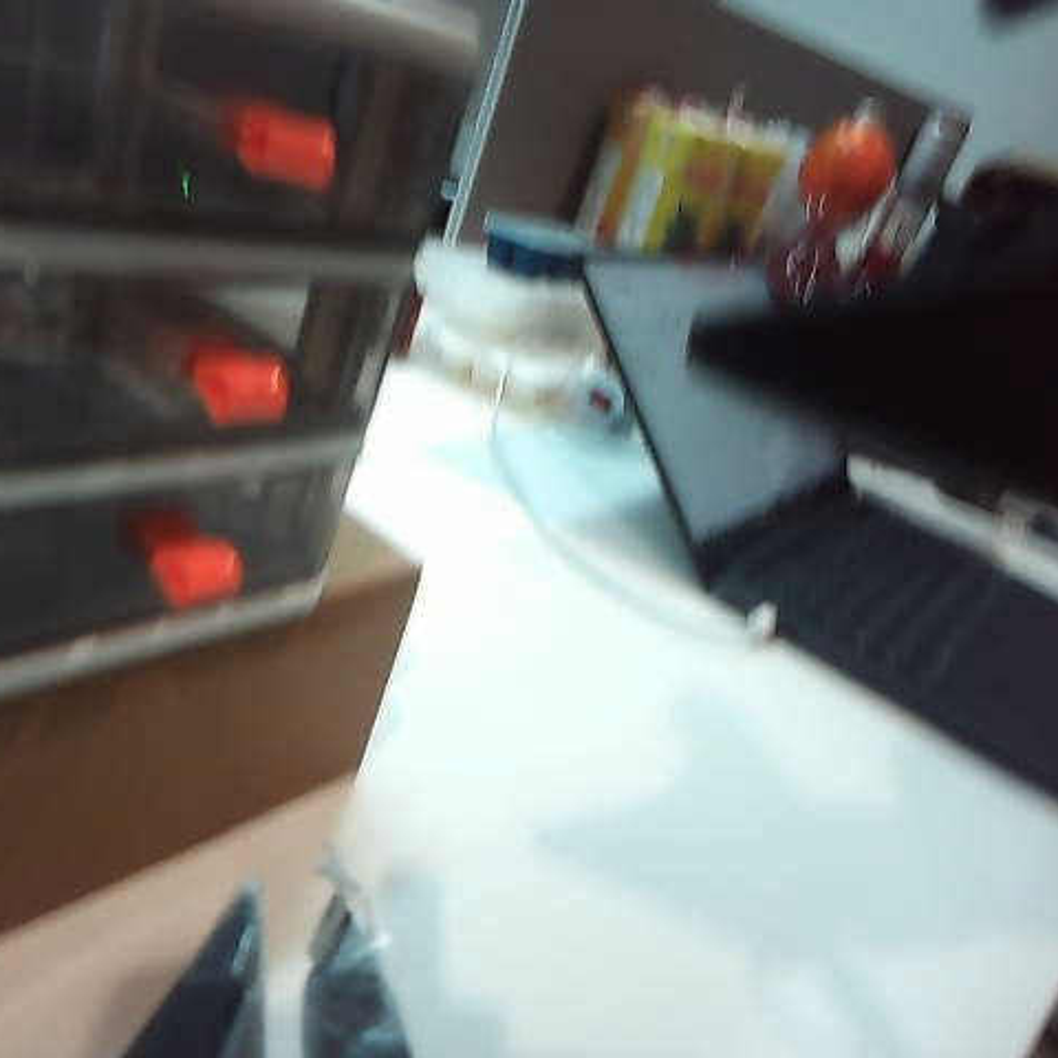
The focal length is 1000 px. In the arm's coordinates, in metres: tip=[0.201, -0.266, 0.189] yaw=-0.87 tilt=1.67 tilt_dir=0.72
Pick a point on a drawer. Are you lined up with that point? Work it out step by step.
Drawer: at (25, 369)
Where the gripper would land if lowered vertically: below the image
Offset right in the image ≈ -0.074 m
Offset up in the image ≈ 0.141 m
Image right, in the arm's axes = (cos(yaw), sin(yaw)) = (cos(-0.87), sin(-0.87)) = (0.645, -0.764)
Image up, in the arm's axes = (-sin(yaw), cos(yaw)) = (0.764, 0.645)
Move = offset right · image right + offset up · image up = -0.074 · (0.645, -0.764) + 0.141 · (0.764, 0.645) = (0.060, 0.147) m
Goal = tip + move = (0.201, -0.266) + (0.060, 0.147) = (0.261, -0.119) m
Distance to move = √(0.060² + 0.147²) = 0.159 m
Lined up (within 0.02 m)? 0.159 ≥ 0.02, so no
